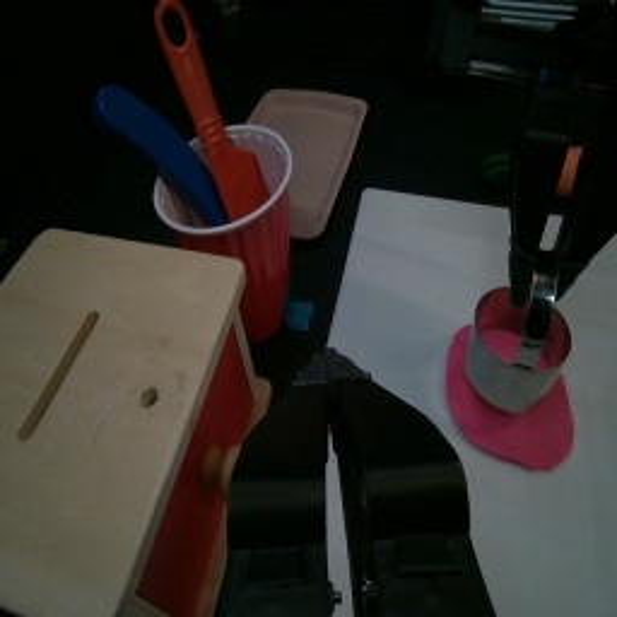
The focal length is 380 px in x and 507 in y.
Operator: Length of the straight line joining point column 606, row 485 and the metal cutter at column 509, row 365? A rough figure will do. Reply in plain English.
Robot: The distance of point column 606, row 485 from the metal cutter at column 509, row 365 is about 9 cm.
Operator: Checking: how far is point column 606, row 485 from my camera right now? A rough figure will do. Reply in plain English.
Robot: The z-distance from the camera to point column 606, row 485 is 23 cm.
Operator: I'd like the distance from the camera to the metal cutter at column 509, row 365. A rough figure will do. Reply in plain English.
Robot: The metal cutter at column 509, row 365 has a depth from the camera of 22 cm.
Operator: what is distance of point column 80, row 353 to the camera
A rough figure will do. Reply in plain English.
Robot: The distance from the camera to point column 80, row 353 is 19 cm.
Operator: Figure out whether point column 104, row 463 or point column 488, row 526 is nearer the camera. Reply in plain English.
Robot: When point column 488, row 526 and point column 104, row 463 are compared by distance to the camera, the closer is point column 104, row 463.
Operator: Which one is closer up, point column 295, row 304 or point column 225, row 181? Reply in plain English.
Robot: Weighing point column 295, row 304 against point column 225, row 181 for camera distance, the nearer is point column 225, row 181.
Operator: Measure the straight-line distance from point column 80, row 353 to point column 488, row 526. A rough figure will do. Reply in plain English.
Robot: The direct distance between point column 80, row 353 and point column 488, row 526 works out to 24 cm.
